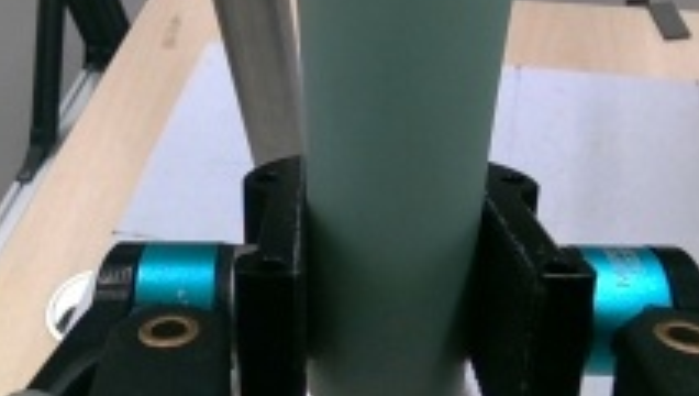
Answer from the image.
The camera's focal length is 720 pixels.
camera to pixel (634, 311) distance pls 79 mm
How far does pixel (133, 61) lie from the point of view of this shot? 609 mm
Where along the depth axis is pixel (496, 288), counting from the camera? 89 mm
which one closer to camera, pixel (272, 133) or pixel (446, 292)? pixel (446, 292)
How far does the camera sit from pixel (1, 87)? 1523 mm
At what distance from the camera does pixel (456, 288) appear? 93 mm
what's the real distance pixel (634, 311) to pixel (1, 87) 1667 mm
